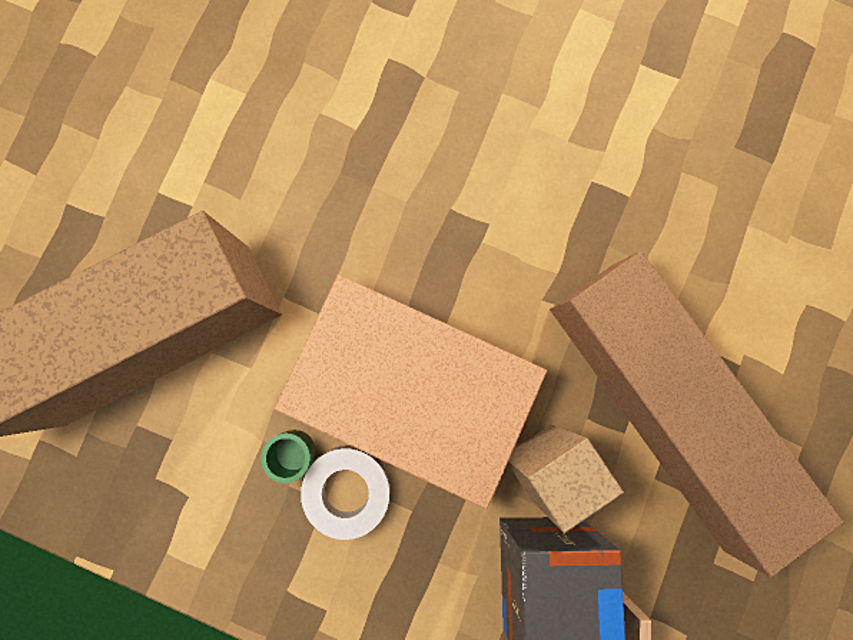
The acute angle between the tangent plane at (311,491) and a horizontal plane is 0°.
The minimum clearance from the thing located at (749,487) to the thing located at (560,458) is 0.048 m.
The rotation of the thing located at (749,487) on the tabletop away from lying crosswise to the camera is 55°.
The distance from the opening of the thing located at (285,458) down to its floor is 0.030 m.
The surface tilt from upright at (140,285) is 90°.
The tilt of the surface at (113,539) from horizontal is 0°.
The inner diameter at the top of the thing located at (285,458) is 0.025 m.
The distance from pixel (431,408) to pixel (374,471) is 0.068 m.
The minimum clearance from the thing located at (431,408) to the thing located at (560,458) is 0.006 m.
